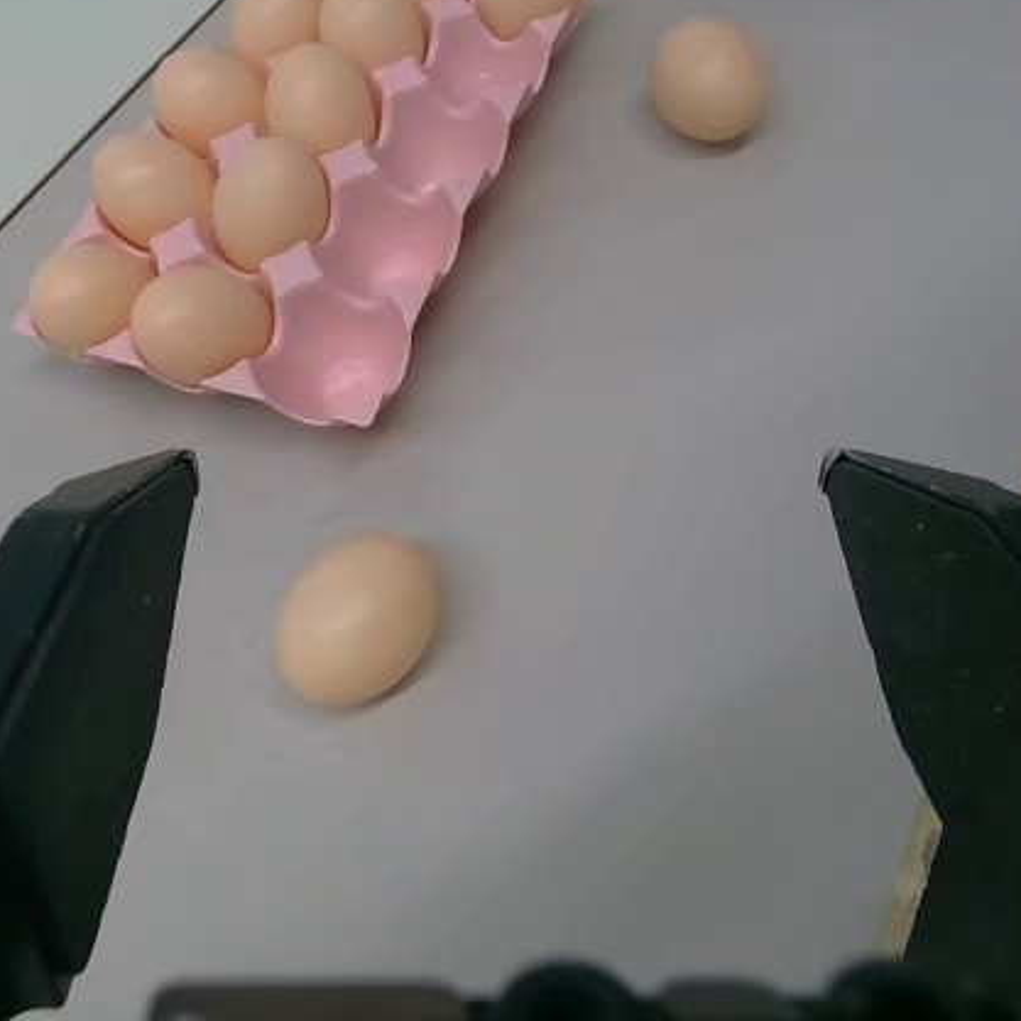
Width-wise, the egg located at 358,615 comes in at 0.049 m.
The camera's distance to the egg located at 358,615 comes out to 0.242 m.
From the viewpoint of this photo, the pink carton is 0.310 m away.
